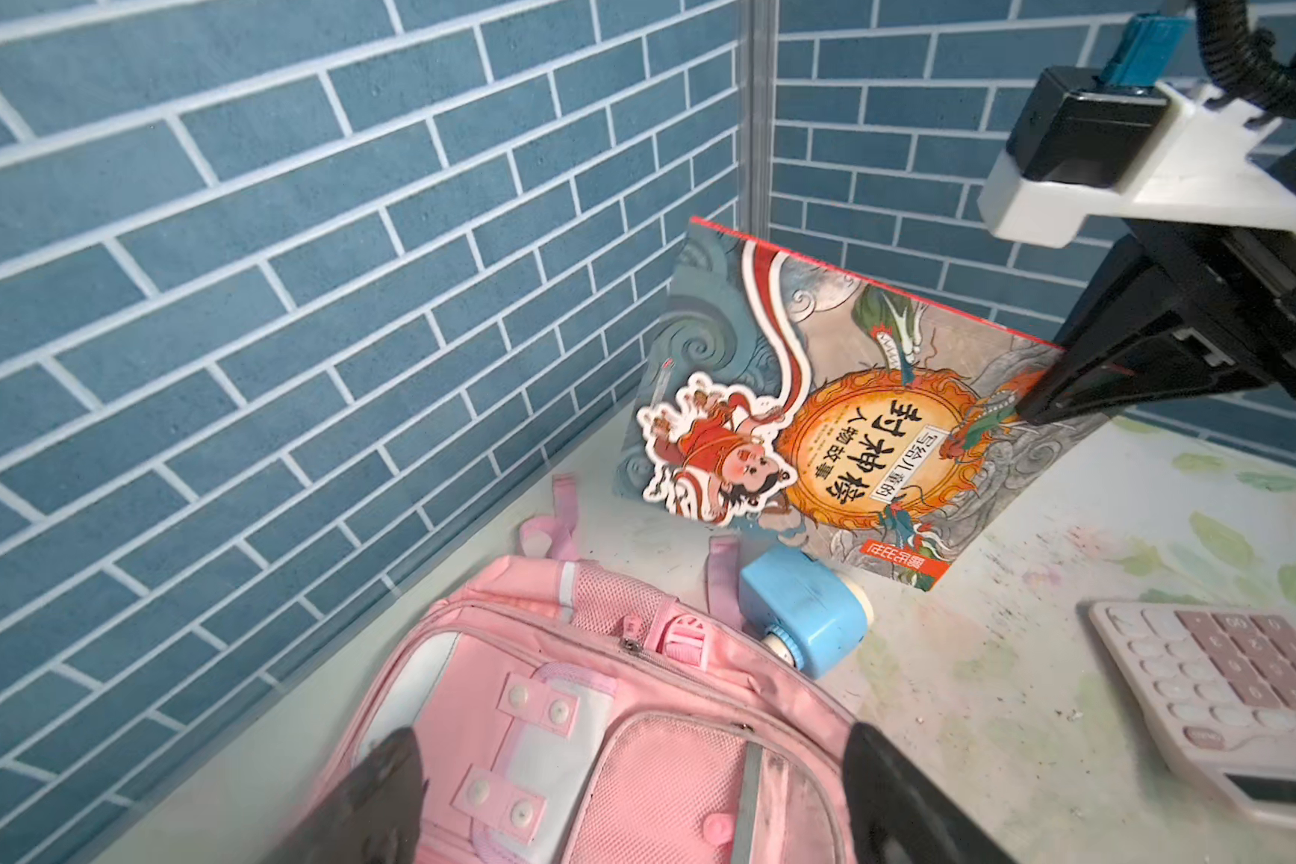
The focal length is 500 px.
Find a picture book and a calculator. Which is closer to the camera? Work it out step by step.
Picture book: at (829, 423), depth ≈ 28.4 cm
Calculator: at (1207, 685), depth ≈ 33.1 cm
Compare the depths: 28.4 < 33.1
Answer: picture book
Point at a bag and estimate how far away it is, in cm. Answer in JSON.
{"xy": [620, 731], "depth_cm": 32.9}
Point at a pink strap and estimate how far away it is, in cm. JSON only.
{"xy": [719, 554], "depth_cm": 47.5}
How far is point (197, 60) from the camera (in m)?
0.29
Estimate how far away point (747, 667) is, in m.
0.35
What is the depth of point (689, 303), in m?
0.27
